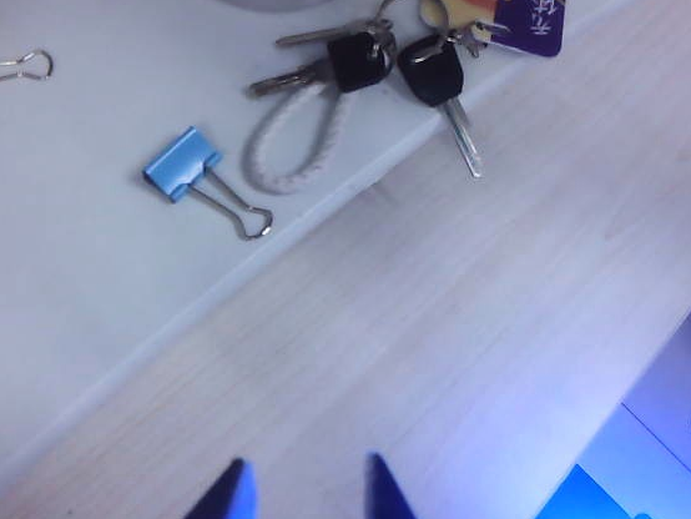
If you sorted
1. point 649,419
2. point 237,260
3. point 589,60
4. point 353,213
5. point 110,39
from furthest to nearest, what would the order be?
point 649,419, point 589,60, point 353,213, point 110,39, point 237,260

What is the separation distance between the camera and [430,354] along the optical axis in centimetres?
26.9

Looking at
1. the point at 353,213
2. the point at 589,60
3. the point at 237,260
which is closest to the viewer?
the point at 237,260

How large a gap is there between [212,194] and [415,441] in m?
0.14

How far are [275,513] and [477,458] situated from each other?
0.09 metres

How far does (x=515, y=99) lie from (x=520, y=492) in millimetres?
211

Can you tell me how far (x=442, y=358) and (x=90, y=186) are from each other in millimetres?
168

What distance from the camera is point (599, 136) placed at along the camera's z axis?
32.6 centimetres

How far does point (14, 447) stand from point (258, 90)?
0.15m

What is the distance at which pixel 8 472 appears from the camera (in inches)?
7.06

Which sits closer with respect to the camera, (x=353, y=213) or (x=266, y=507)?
(x=266, y=507)

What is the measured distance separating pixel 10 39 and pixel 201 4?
0.08 metres

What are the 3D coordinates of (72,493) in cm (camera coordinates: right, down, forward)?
(-10.7, 9.2, 23.1)

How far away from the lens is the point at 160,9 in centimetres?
24.0

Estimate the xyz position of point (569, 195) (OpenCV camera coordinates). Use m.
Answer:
(0.124, -0.036, 0.310)

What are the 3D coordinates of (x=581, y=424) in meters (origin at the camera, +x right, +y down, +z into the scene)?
(0.112, 0.078, 0.267)

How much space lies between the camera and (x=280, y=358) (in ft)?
0.85

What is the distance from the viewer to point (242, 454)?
9.60 inches

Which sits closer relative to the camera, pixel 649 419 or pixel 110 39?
pixel 110 39

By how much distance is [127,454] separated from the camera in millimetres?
238

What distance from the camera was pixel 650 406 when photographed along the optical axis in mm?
1018

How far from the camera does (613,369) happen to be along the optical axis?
0.915ft

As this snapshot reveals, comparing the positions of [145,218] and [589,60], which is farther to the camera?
[589,60]
